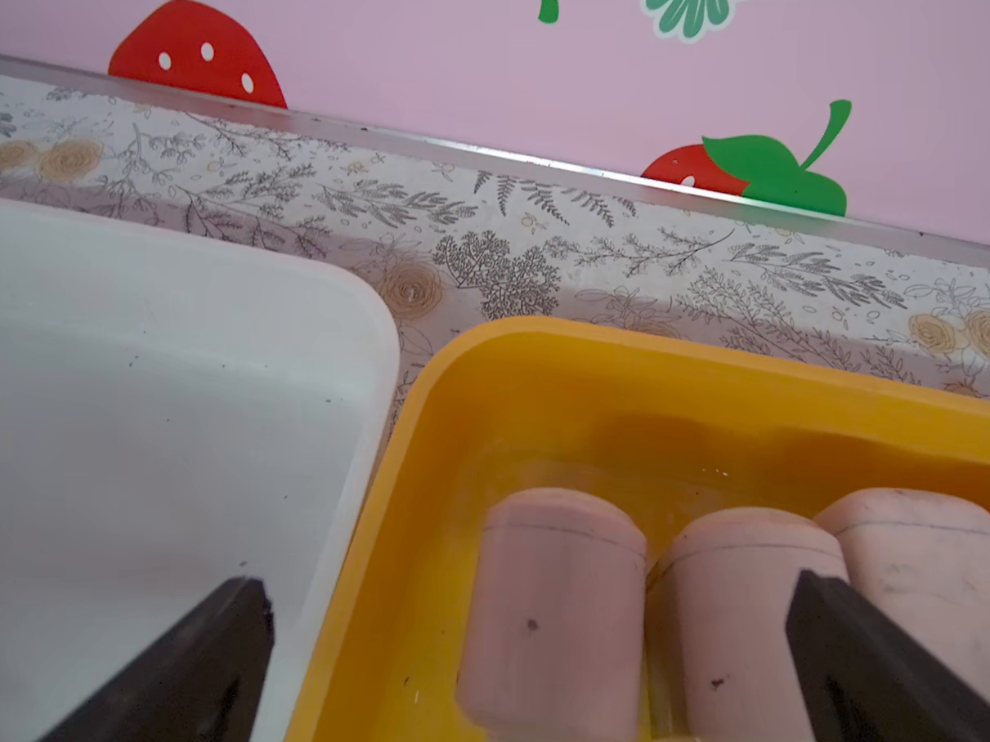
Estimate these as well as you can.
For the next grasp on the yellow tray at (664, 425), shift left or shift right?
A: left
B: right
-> B
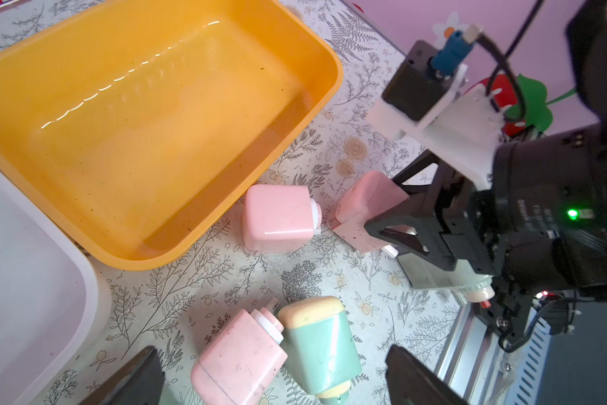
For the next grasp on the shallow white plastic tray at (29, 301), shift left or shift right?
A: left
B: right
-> A
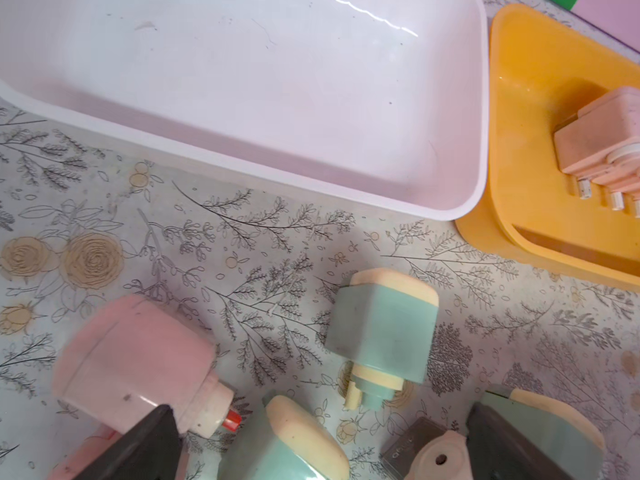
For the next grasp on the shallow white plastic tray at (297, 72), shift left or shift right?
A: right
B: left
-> B
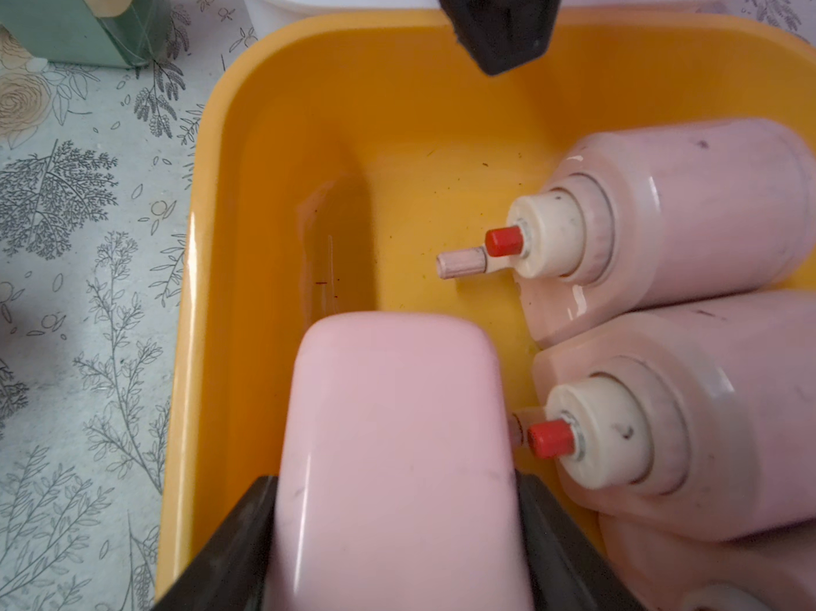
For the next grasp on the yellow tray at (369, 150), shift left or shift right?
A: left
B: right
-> A
